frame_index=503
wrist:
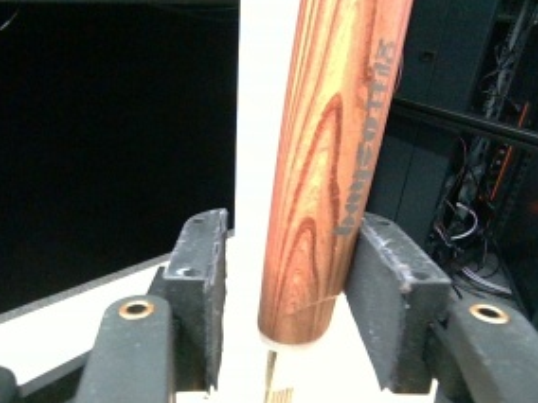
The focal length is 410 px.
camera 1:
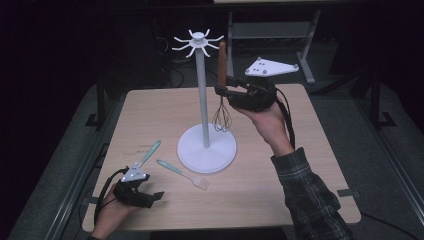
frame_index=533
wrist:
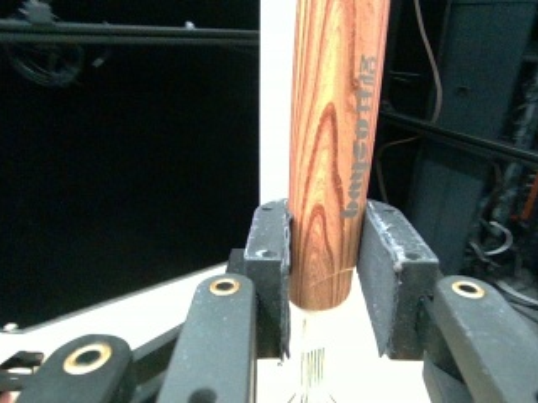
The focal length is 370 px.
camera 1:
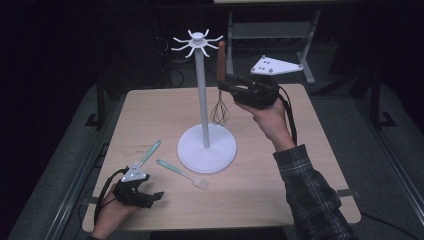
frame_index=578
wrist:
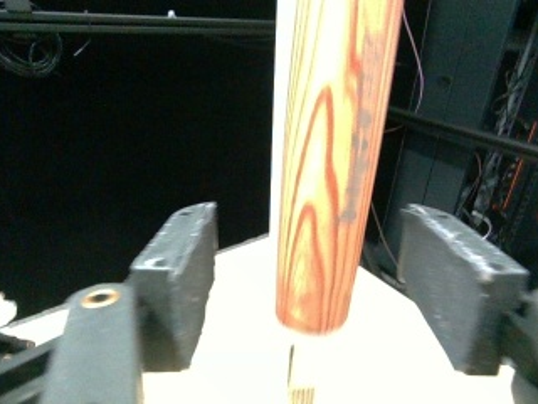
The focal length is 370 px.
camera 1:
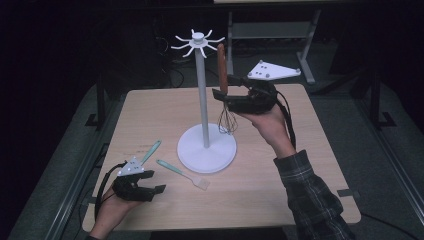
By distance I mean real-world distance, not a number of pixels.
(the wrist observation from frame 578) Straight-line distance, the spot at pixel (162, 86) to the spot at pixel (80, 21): 0.26 m.
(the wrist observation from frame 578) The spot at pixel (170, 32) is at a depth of 0.94 m.
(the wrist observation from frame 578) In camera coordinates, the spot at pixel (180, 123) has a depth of 1.12 m.
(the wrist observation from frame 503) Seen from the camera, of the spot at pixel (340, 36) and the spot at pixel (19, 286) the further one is the spot at pixel (19, 286).
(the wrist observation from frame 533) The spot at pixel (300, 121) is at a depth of 0.09 m.
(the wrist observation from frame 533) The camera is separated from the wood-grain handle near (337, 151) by 0.09 m.
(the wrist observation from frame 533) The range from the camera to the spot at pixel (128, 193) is 1.10 m.
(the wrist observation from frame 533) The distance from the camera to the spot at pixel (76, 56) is 0.89 m.
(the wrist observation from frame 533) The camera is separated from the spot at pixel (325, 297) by 0.11 m.
